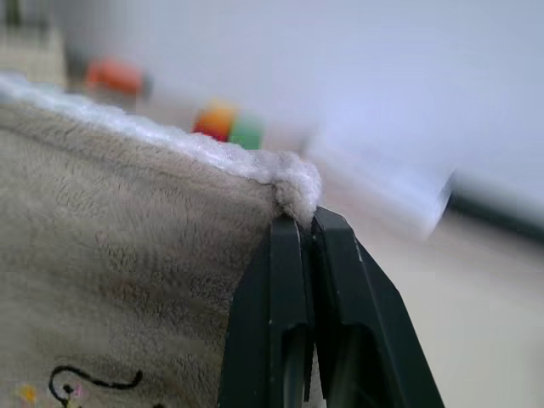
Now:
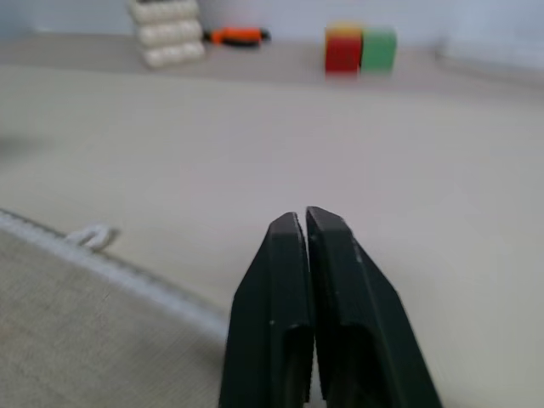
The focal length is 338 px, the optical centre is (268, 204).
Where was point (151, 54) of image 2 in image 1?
out of view
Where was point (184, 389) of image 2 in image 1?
out of view
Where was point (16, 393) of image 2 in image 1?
out of view
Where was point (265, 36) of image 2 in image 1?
[148, 86]
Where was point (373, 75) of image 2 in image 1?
hidden
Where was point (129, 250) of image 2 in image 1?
out of view
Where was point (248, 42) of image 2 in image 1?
[125, 91]
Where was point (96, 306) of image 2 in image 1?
out of view
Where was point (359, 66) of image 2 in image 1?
hidden
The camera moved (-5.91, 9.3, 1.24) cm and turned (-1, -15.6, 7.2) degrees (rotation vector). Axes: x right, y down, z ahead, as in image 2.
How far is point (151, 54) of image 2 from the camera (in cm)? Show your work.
Same point in image 1: out of view, so can't triangulate
Depth: about 44.6 cm
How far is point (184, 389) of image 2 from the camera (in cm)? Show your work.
Same point in image 1: out of view, so can't triangulate
Depth: about 12.9 cm
